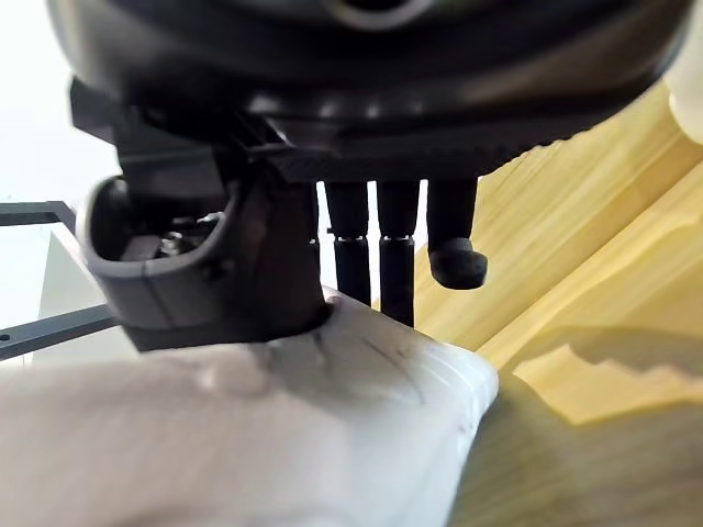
Checking: how far is the pale strap @ (275, 416) from my camera right now in meters? Tell me briefly. Answer: I'd estimate 0.058 m.
How far into the scene is the point at (615, 363), counting from the camera in meters? Tell me briefly. Answer: Close to 0.095 m.
The point at (367, 190) is how far from the camera in meters? Tell me briefly. Answer: It's 0.138 m away.
Distance from camera to the point at (71, 93): does it exceed 0.026 m? Answer: Yes
The point at (685, 236) — depth in meters? Tell me briefly. Answer: Roughly 0.115 m from the viewpoint.
Between the point at (468, 365) and the pale strap @ (275, 416), how far is it in meters? Tell me briefly. Answer: Approximately 0.072 m.
Compare the depth of the point at (468, 365) and the point at (632, 497); which is closer to the camera? Tell me briefly. Answer: Going with the point at (632, 497).
